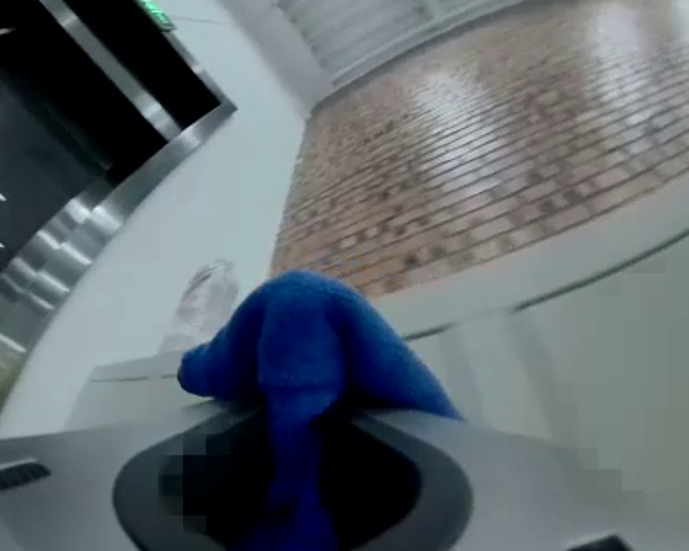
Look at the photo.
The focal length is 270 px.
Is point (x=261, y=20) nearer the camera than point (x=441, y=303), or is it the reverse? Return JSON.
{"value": "point (x=441, y=303)"}

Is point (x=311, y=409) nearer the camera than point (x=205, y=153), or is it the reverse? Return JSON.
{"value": "point (x=311, y=409)"}

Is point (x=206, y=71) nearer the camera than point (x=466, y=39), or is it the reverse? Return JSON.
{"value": "point (x=206, y=71)"}

